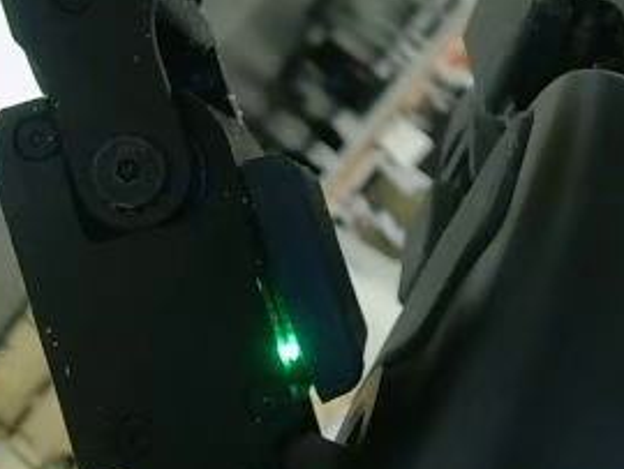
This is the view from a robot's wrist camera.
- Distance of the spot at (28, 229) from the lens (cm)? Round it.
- around 8cm
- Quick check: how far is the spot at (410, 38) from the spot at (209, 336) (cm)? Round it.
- around 424cm
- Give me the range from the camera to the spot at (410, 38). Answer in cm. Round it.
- around 410cm
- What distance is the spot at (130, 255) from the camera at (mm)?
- around 76mm
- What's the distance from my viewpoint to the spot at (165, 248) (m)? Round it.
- around 0.08m
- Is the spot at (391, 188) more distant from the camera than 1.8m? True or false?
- true
